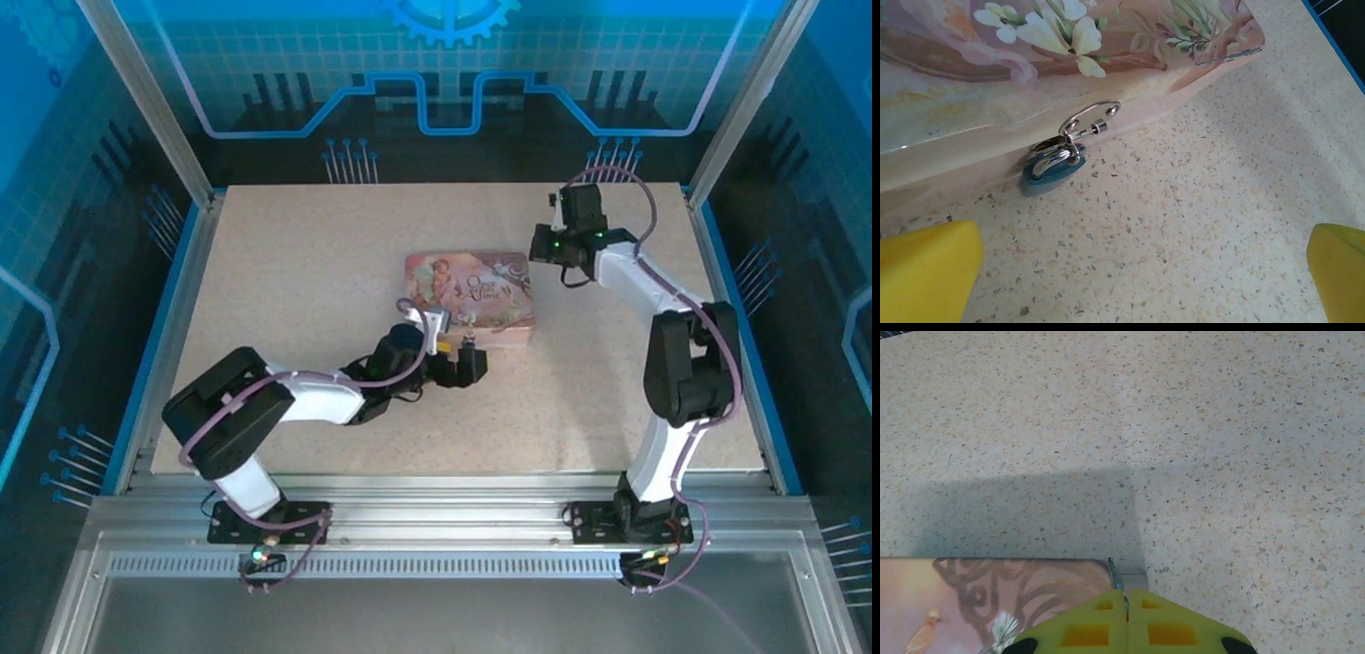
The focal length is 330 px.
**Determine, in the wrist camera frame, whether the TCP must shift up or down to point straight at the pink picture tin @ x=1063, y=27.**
Up

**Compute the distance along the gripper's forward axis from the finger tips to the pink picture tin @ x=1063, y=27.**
3.2 centimetres

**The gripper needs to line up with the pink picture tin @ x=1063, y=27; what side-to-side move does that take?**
Left by 2.5 centimetres

